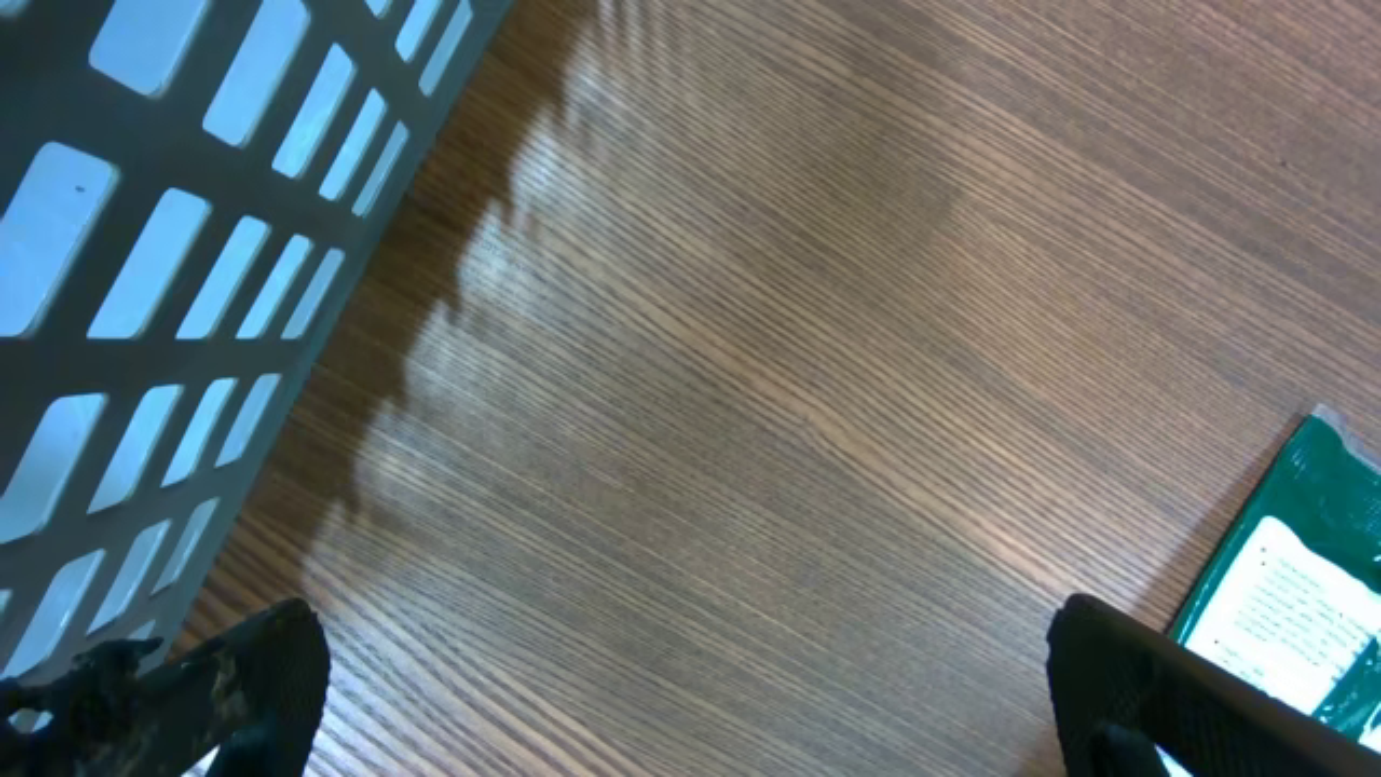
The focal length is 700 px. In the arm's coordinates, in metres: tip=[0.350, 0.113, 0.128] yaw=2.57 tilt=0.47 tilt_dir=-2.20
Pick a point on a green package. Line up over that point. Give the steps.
Green package: pixel (1278, 618)
Going straight down, the gripper lands at: (676, 495)
Gap right in the picture: about 0.205 m
Gap up in the picture: about -0.039 m
Picture right, in the arm's axes = (cos(yaw), sin(yaw)) = (cos(2.57), sin(2.57)) = (-0.841, 0.541)
Picture up, in the arm's axes = (-sin(yaw), cos(yaw)) = (-0.541, -0.841)
Move = gap right * picture right + gap up * picture up = 0.205 * (-0.841, 0.541) + (-0.039) * (-0.541, -0.841) = (-0.151, 0.144) m
Target = tip + move = (0.350, 0.113) + (-0.151, 0.144) = (0.199, 0.257) m
Distance to move = sqrt((-0.151)^2 + 0.144^2) = 0.209 m
Lined up already (within 0.02 m)? 0.209 >= 0.02, so no
